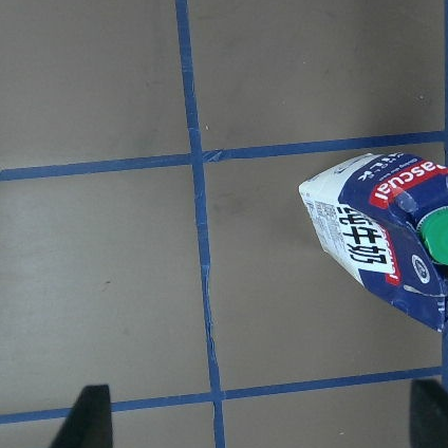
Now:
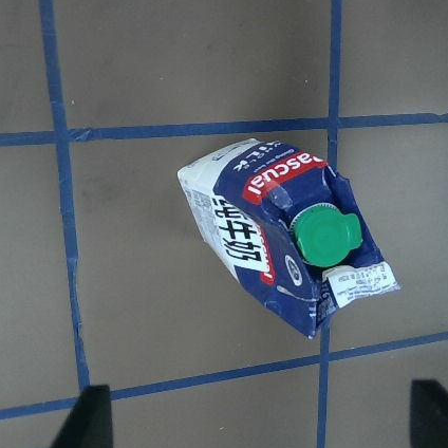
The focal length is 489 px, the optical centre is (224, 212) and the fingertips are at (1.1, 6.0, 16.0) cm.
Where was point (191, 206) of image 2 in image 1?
[313, 217]
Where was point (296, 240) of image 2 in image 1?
[423, 240]
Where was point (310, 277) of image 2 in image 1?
[438, 274]
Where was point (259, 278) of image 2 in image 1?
[384, 279]
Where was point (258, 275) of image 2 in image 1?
[383, 276]
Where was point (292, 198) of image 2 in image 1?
[417, 202]
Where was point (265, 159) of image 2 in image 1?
[389, 168]
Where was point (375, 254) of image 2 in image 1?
out of view
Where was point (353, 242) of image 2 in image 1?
out of view
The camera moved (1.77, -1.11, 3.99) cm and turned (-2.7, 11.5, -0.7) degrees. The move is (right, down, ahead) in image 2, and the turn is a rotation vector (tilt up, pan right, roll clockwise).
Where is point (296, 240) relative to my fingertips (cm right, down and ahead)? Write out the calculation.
In image 1: (423, 240)
Lens distortion: small
With the camera's turn undone = (423, 240) rotated by (2.7, -11.5, 0.7) degrees = (315, 218)
Shift in y = 218 − 240 = -22 px
Pixels from centre = 218 − 212 = 6 px
Depth = (focal length × move down − pixels from centre × move ahead) ÷ shift = (489 × (-1.11) − 6 × 3.99) ÷ (-22) = (-542.79 − 23.94) ÷ (-22) = -566.73 ÷ (-22) = 25.8 cm
Right of the camera = (x − centre x) × depth ÷ focal length = (296 − 224) × 25.8 ÷ 489 = 3.8 cm
Down from the camera = (y − centre y) × depth ÷ focal length = (240 − 212) × 25.8 ÷ 489 = 1.5 cm
Offset = (right, down, depth) − fingertips = (3.8, 1.5, 25.8) − (1.1, 6.0, 16.0) = (2.7, -4.5, 9.8) cm
If I closed now, would that point be between the fingertips? no
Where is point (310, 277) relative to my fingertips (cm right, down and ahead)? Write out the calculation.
In image 1: (438, 274)
Lens distortion: small
With the camera's turn undone = (438, 274) rotated by (2.7, -11.5, 0.7) degrees = (328, 249)
Shift in y = 249 − 277 = -28 px
Pixels from centre = 249 − 212 = 37 px
Depth = (focal length × move down − pixels from centre × move ahead) ÷ shift = (489 × (-1.11) − 37 × 3.99) ÷ (-28) = (-542.79 − 147.63) ÷ (-28) = -690.42 ÷ (-28) = 24.7 cm
Right of the camera = (x − centre x) × depth ÷ focal length = (310 − 224) × 24.7 ÷ 489 = 4.3 cm
Down from the camera = (y − centre y) × depth ÷ focal length = (277 − 212) × 24.7 ÷ 489 = 3.3 cm
Offset = (right, down, depth) − fingertips = (4.3, 3.3, 24.7) − (1.1, 6.0, 16.0) = (3.2, -2.7, 8.7) cm
If I closed now, would that point be between the fingertips? no
